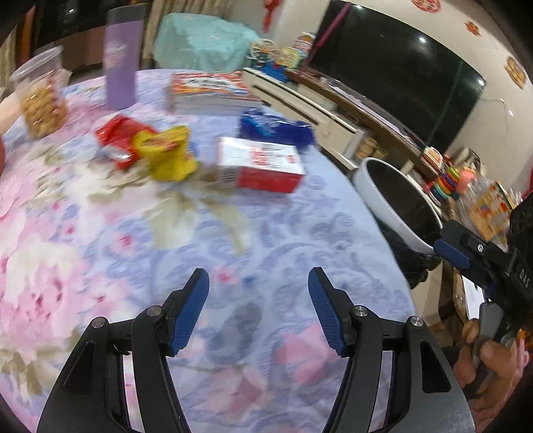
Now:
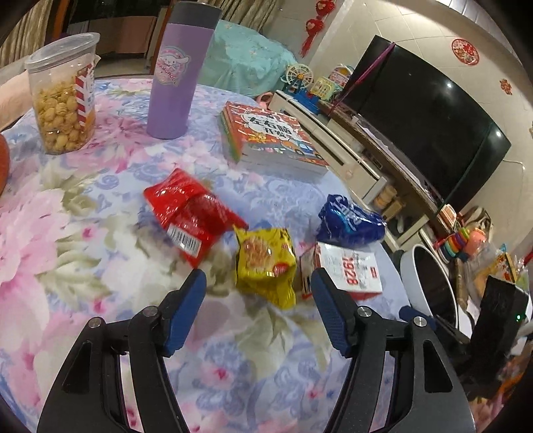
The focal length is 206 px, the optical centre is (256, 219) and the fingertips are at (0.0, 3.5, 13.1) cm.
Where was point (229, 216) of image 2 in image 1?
[145, 129]
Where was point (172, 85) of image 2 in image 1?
[117, 67]
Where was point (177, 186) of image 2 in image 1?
[113, 121]
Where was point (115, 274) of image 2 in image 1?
[71, 187]
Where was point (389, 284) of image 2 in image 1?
[331, 186]
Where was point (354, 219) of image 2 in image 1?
[270, 123]
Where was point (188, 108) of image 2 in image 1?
[134, 82]
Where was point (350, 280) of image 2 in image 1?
[257, 162]
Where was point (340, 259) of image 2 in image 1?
[250, 149]
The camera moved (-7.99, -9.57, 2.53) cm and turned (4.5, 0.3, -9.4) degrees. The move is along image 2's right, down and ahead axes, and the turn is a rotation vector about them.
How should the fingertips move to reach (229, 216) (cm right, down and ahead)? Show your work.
Same point in image 1: (145, 129)
Lens distortion: too large to triangulate
Depth by eye ≈ 16.5 cm
Right of the camera = (x - centre x) · depth / focal length = (229 - 256) · 16.5 / 206 = -2.2 cm
Down from the camera = (y - centre y) · depth / focal length = (216 - 219) · 16.5 / 206 = -0.2 cm
From the fingertips = (right, down, depth) - fingertips = (-2.2, -0.2, 16.5) - (0.0, 3.5, 13.1) = (-2.2, -3.7, 3.4) cm
Would closing now pinch that exact spot? no
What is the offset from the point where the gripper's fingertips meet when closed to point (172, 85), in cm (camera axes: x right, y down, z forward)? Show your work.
Same point in image 1: (117, 67)
Lens distortion: too large to triangulate
Depth by eye ≈ 19.7 cm
Right of the camera ≈ -10.3 cm
Down from the camera ≈ -16.4 cm
From the fingertips = (right, down, depth) - fingertips = (-10.3, -16.4, 19.7) - (0.0, 3.5, 13.1) = (-10.3, -19.9, 6.6) cm
Would closing now pinch that exact spot? no
